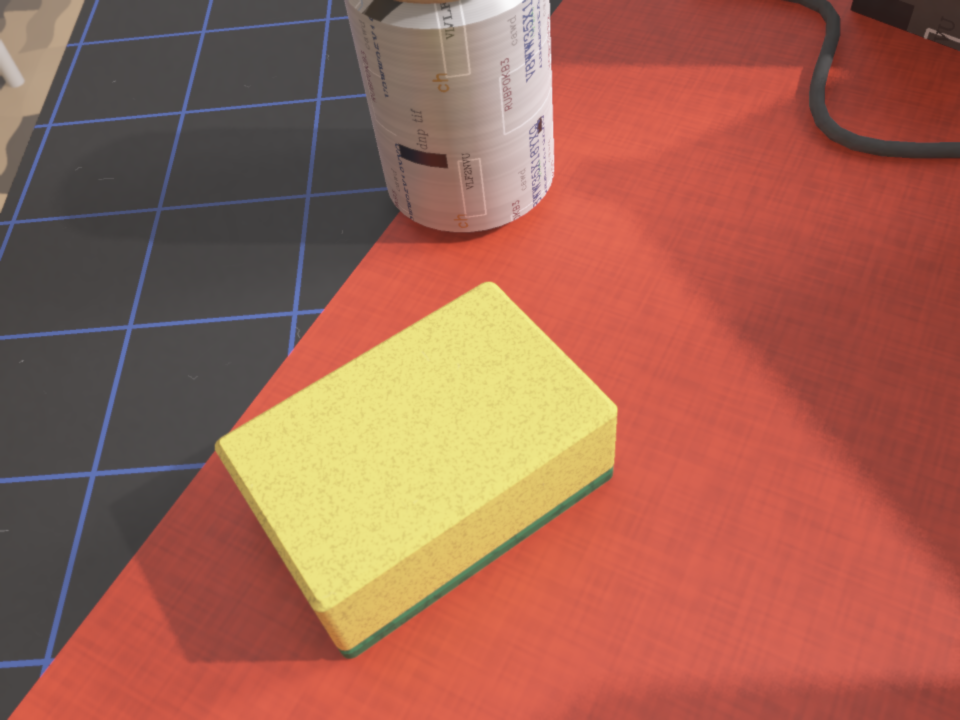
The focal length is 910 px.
Input: How far is it from point column 638, row 604 over to the sponge near column 422, row 462 in meters? Number only.
Output: 0.071
Input: How far is the sponge near column 422, row 462 from where the picture was taken in meters? Number only.
Output: 0.235
Input: what depth is point column 421, row 509 at
Answer in meters. Number only.
Output: 0.227
Input: Is point column 201, row 639 nearer the camera than point column 323, row 132 is?
Output: yes
